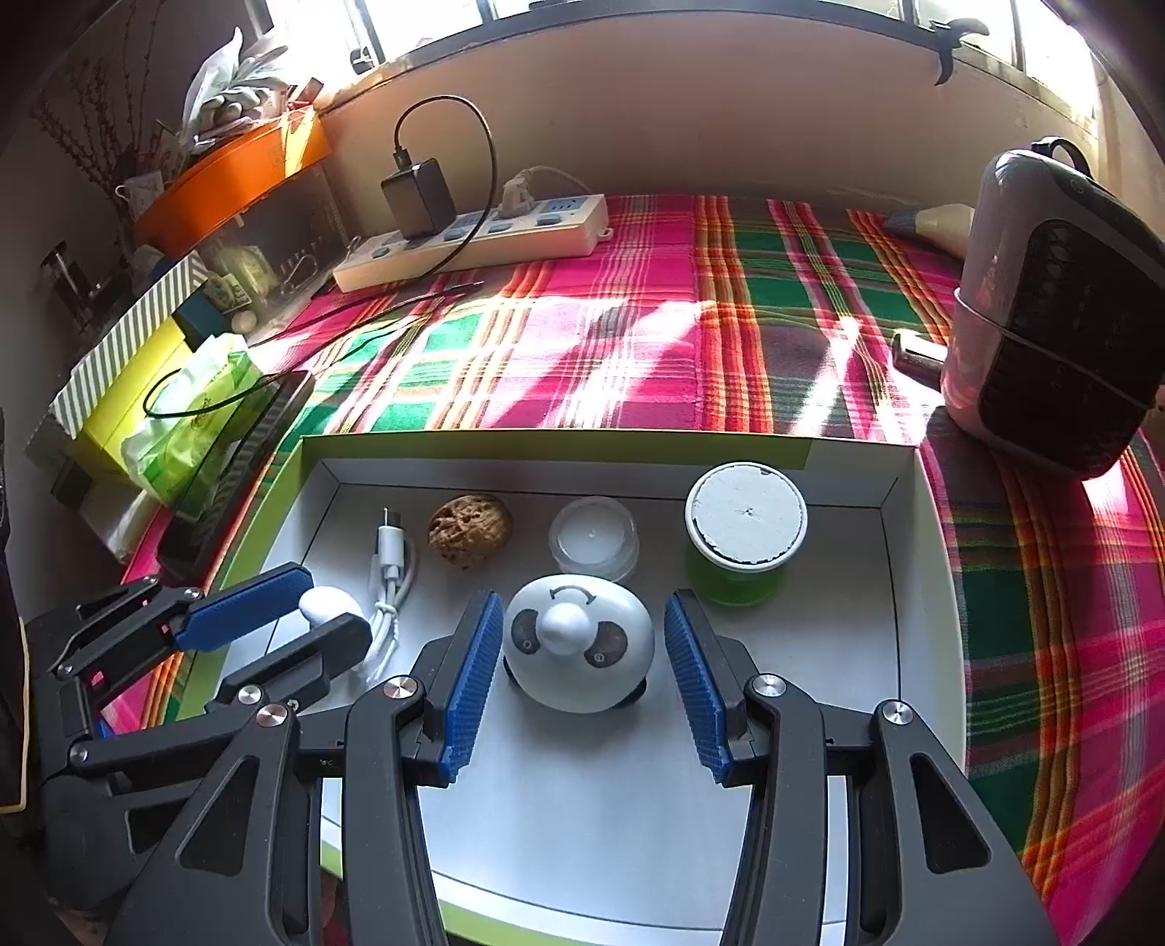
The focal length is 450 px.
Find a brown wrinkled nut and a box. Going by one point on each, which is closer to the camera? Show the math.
Brown wrinkled nut: at (471, 527), depth ≈ 13.9 cm
Box: at (584, 829), depth ≈ 10.0 cm
Depths: 10.0 < 13.9
Answer: box
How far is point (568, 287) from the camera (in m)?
0.26
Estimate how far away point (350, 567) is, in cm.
16.7
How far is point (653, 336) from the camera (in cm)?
21.4
